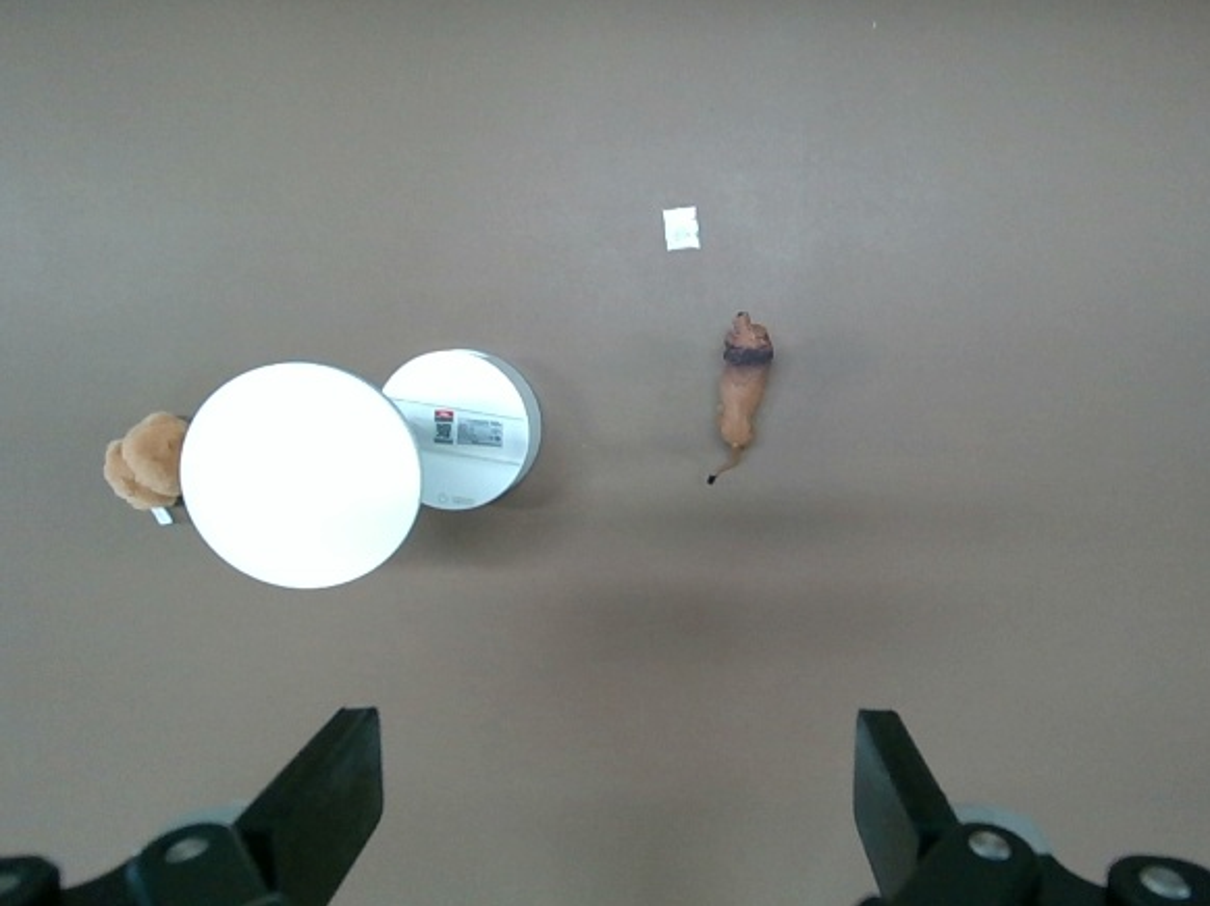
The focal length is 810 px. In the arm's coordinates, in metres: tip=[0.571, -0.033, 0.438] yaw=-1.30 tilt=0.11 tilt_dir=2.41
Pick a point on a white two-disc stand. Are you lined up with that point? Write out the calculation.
White two-disc stand: at (312, 470)
Going straight down, the gripper lands at: (711, 421)
Offset right in the image ≈ -0.185 m
Offset up in the image ≈ 0.009 m, after correcting for the viewing angle (in raw pixels, the point is below the landing spot)
Image right, in the arm's axes = (cos(yaw), sin(yaw)) = (cos(-1.30), sin(-1.30)) = (0.267, -0.964)
Image up, in the arm's axes = (-sin(yaw), cos(yaw)) = (0.964, 0.267)
Move = offset right · image right + offset up · image up = -0.185 · (0.267, -0.964) + 0.009 · (0.964, 0.267) = (-0.041, 0.181) m
Goal = tip + move = (0.571, -0.033) + (-0.041, 0.181) = (0.530, 0.148) m
Length of the move = √((-0.041)² + 0.181²) = 0.186 m
Lined up (within 0.02 m)? 0.186 ≥ 0.02, so no
